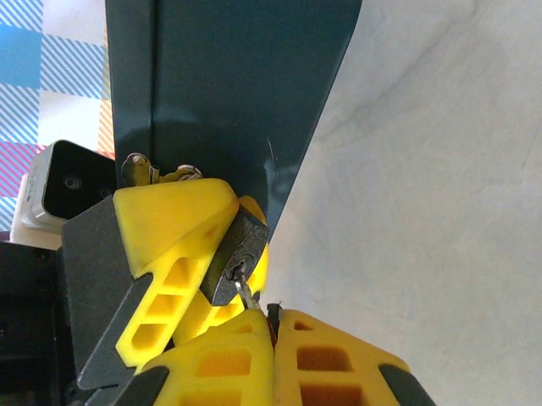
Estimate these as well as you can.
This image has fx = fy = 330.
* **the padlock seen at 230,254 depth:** 4 inches.
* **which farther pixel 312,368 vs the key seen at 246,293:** The key seen at 246,293.
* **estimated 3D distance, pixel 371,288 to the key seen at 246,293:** 3 inches.
